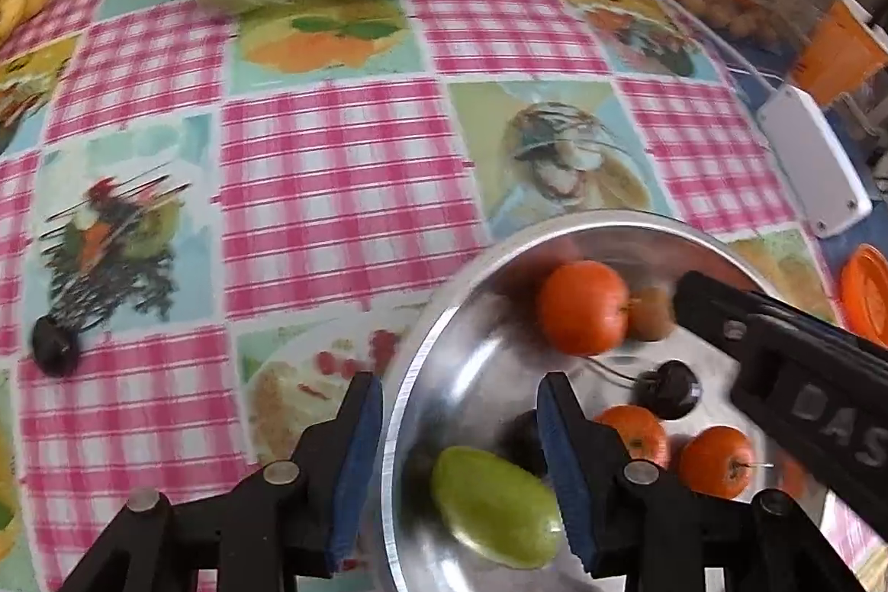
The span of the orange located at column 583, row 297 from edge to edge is 3.9cm.
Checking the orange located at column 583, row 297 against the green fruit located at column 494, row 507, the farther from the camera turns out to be the orange.
